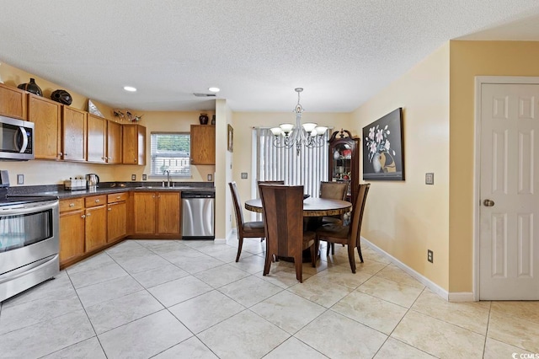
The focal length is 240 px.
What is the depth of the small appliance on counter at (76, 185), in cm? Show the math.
Endpoints: (64, 184), (87, 184)
Actual size ≈ 35.9 cm
Size in pixels = 87 - 64 = 23 px
Distance from the camera = focal length * actual size / size in pixels = 240 * 35.9 / 23 = 374.6 cm
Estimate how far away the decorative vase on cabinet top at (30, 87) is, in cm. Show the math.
Endpoints: (17, 86), (43, 95)
Actual size ≈ 33.5 cm
Size in pixels = sqrt((43 - 17)^2 + (95 - 86)^2) = 28 px
Distance from the camera = focal length * actual size / size in pixels = 240 * 33.5 / 28 = 287.1 cm
